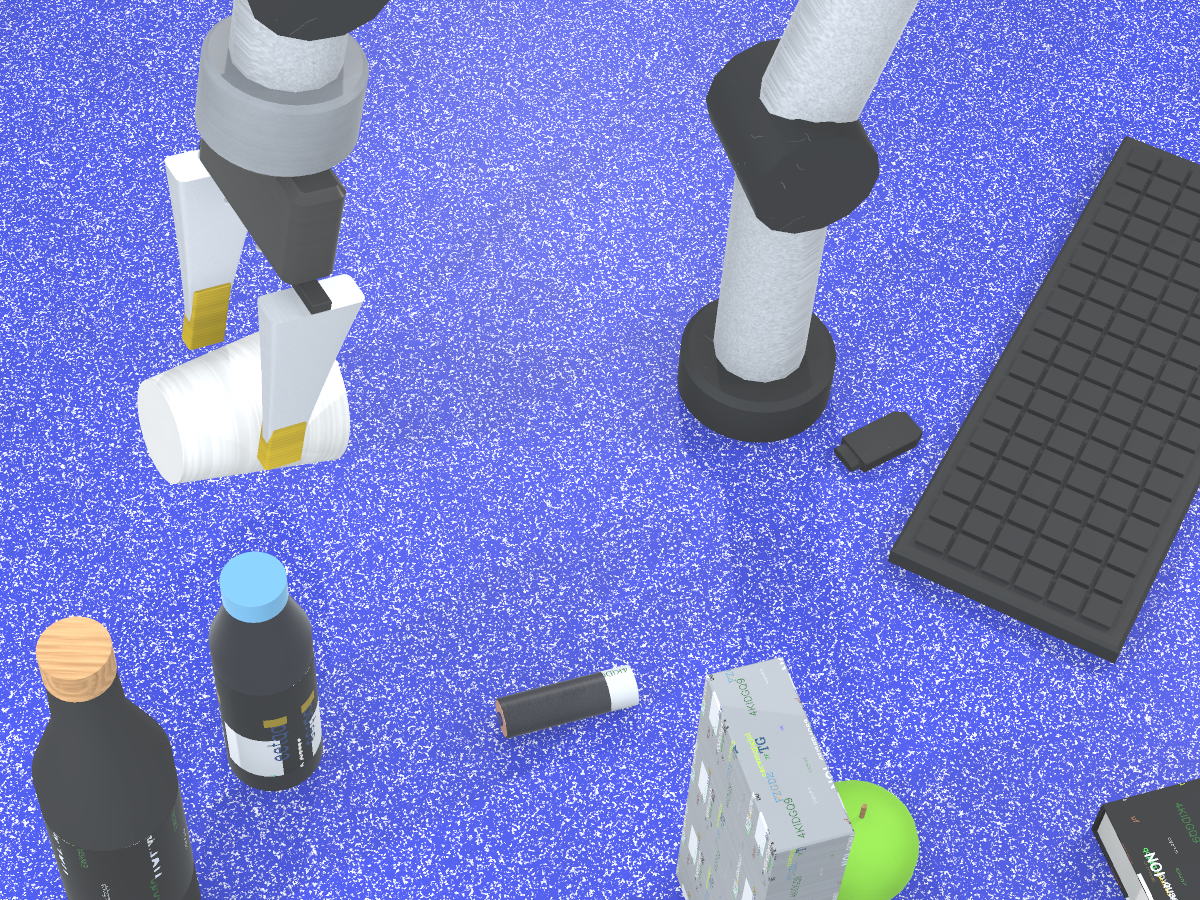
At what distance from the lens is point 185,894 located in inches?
43.02

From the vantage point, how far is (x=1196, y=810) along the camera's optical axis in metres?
1.16

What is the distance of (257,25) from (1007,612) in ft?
1.67

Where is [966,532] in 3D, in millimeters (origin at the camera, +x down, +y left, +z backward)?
(44, -196, -1265)

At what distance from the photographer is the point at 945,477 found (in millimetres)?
1289

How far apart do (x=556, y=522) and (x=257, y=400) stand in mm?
185

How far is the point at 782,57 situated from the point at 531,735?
1.179 feet

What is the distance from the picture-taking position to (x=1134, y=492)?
1.28 meters

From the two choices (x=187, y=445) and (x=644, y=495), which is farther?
(x=644, y=495)

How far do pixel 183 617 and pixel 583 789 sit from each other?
0.752 ft

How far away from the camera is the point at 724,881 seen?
41.53 inches

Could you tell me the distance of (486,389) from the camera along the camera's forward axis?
1.33 meters

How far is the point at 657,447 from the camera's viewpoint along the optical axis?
1.31 m

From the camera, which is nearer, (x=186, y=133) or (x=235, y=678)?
(x=235, y=678)

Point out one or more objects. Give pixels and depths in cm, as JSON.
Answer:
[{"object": "cup", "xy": [225, 416], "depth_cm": 117.9}, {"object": "plug", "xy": [878, 442], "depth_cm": 130.8}]

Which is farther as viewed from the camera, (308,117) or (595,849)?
(595,849)

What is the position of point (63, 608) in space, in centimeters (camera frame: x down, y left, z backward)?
(8.2, 27.9, -122.9)

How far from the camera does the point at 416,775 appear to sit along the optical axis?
1.18m
